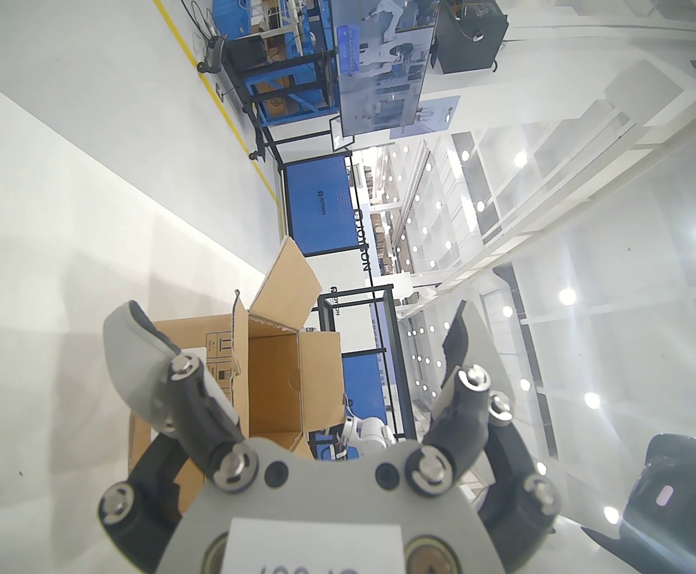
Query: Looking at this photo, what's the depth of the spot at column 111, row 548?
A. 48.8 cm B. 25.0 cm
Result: B
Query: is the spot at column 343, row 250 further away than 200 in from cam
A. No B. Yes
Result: A
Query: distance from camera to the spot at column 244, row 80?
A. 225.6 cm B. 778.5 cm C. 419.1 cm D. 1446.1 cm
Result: A
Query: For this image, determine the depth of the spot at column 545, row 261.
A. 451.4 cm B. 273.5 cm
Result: A
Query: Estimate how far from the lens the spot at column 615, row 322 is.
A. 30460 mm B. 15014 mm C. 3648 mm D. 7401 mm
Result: C
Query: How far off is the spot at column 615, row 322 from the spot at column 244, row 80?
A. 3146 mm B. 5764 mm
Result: B
